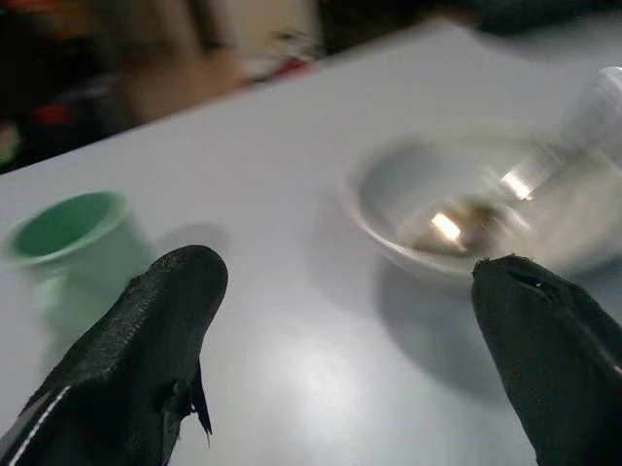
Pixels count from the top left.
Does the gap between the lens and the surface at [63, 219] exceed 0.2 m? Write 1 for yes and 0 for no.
1

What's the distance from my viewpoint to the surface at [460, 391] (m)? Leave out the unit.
0.22

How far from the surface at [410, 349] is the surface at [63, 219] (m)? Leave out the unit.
0.27

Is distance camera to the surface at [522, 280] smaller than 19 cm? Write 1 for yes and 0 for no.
1

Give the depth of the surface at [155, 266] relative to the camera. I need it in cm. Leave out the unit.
8

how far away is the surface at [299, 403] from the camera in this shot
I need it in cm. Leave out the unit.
23

